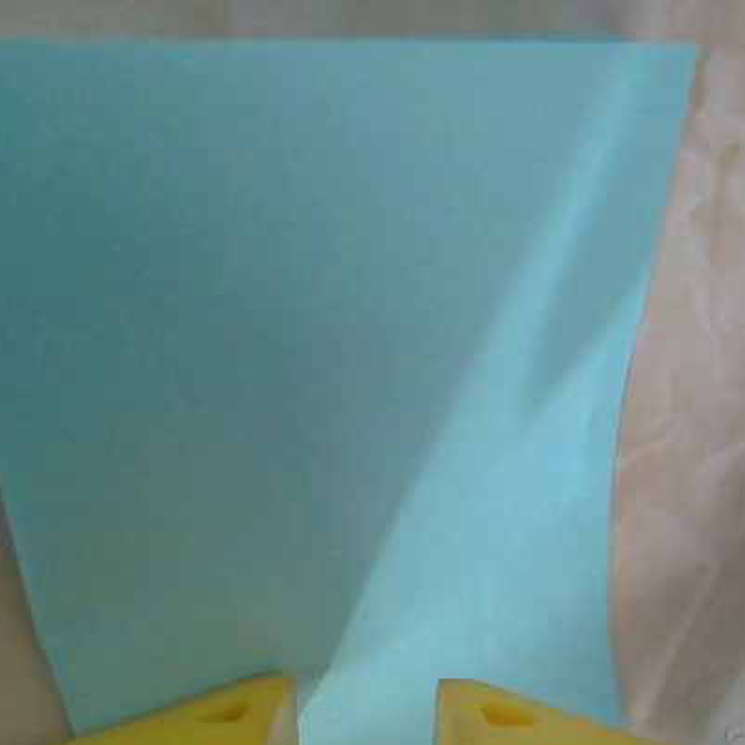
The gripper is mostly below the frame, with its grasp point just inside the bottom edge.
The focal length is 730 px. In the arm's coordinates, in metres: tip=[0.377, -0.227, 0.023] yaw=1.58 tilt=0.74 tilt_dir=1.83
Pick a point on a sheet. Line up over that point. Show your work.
Sheet: pixel (299, 332)
Spot straight below the gripper: (328, 687)
Gap right in the picture ≈ -0.005 m
Gap up in the picture ≈ 0.049 m
Picture right, in the arm's axes = (cos(yaw), sin(yaw)) = (cos(1.58), sin(1.58)) = (-0.009, 1.000)
Picture up, in the arm's axes = (-sin(yaw), cos(yaw)) = (-1.000, -0.009)
Move = gap right × picture right + gap up × picture up = -0.005 × (-0.009, 1.000) + 0.049 × (-1.000, -0.009) = (-0.049, -0.005) m
Goal = tip + move = (0.377, -0.227) + (-0.049, -0.005) = (0.328, -0.232) m
Length of the move = √((-0.049)² + (-0.005)²) = 0.049 m
Lined up before moving (within 0.02 m)? 0.049 ≥ 0.02, so no
